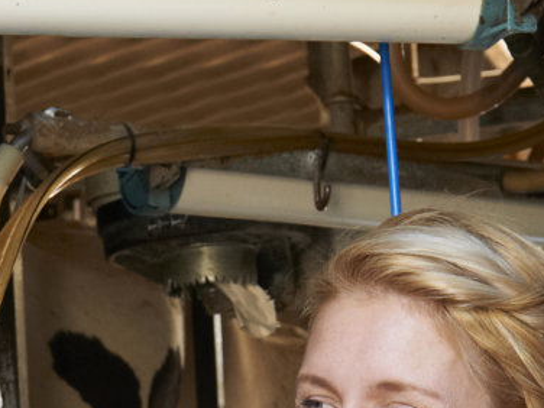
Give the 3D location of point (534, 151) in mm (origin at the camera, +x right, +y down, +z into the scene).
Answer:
(568, -115, 4457)

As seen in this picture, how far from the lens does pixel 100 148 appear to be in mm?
3323

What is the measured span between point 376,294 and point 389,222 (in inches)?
4.8

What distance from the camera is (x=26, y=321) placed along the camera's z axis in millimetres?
5800

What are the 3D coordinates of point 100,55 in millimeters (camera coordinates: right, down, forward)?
(-635, -551, 7263)

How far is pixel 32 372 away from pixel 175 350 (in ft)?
3.46

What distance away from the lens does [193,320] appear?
652 cm

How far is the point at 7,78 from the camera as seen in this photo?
4.31m

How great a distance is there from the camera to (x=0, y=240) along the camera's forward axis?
3.02m

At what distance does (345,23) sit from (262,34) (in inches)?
4.0

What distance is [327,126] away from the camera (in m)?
4.80

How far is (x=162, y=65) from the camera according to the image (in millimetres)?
7490

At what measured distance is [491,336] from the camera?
1.85 metres

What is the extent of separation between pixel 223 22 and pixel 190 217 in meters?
1.60

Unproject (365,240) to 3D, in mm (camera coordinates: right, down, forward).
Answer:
(87, 36, 1917)

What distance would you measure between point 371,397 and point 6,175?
153 centimetres

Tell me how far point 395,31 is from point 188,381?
191 inches

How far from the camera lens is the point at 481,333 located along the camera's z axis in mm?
1850
